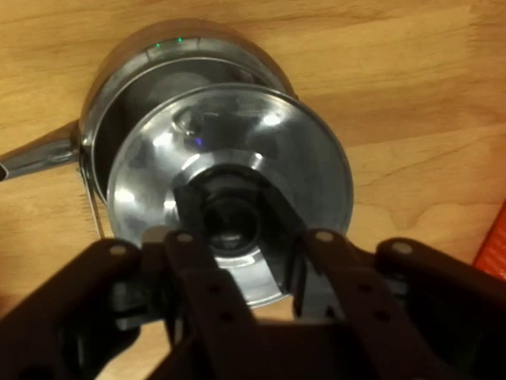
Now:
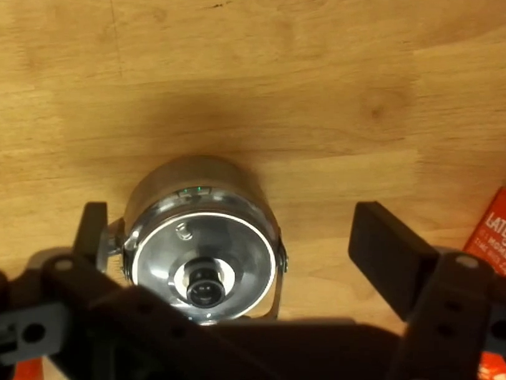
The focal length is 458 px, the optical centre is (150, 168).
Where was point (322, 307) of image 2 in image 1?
hidden
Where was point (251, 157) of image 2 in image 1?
[248, 33]
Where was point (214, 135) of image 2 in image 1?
[196, 2]
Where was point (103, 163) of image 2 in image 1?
[51, 54]
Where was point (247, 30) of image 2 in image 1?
out of view
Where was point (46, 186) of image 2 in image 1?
out of view
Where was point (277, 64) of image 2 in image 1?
out of view
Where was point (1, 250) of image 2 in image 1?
out of view
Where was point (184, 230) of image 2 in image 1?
moved
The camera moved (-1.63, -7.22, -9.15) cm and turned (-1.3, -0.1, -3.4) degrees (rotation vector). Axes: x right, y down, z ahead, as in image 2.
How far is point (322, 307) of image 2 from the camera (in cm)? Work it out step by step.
Match in image 1: hidden, so can't triangulate
Depth by eye ≈ 42.0 cm
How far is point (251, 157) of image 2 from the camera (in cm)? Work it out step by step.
Match in image 1: (248, 33)
Lens distortion: small
Corrected for the turn = (248, 33) rotated by (1.3, 0.1, 3.4) degrees = (258, 28)
Parallax in y = 28 − 157 = -129 px
Pixels from centre = 28 − 168 = -140 px
Depth = (focal length × move down − pixels from centre × move ahead) / parallax = (458 × (-7.22) − (-140) × (-9.15)) / (-129) = (-3306.76 − 1281) / (-129) = -4587.76 / (-129) = 35.6 cm
